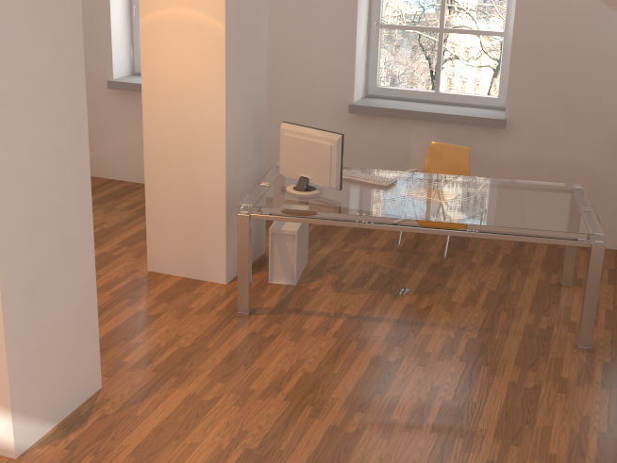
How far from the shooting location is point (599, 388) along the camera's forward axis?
4.70 m

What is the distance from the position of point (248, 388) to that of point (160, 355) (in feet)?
2.11

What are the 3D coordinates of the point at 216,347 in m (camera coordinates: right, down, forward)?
(-0.55, 0.69, 5.06)

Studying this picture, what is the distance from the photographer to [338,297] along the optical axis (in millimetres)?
5784

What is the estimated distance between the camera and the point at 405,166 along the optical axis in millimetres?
7234

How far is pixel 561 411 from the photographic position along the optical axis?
4.46 metres

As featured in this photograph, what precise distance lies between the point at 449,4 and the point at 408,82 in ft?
3.13

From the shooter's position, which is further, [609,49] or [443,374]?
[609,49]

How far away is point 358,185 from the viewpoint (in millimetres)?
5731

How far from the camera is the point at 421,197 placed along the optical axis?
5.50 m

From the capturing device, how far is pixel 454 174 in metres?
6.57

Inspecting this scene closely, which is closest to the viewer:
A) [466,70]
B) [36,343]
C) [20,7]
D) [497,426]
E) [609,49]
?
[20,7]

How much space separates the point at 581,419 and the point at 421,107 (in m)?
3.45

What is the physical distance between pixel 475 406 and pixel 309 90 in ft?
12.1

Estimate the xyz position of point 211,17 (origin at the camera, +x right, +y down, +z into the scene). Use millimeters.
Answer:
(-623, -1381, 5360)

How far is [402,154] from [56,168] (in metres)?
3.86

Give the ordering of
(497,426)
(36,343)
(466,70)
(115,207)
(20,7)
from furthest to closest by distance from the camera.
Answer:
(466,70) → (115,207) → (497,426) → (36,343) → (20,7)

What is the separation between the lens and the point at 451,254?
6.62m

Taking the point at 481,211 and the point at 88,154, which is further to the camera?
the point at 481,211

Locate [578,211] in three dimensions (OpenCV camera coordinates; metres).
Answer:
(1.73, -0.13, 5.30)

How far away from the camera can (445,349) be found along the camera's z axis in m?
5.10

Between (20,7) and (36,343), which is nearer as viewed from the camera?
(20,7)

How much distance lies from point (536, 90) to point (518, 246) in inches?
50.0
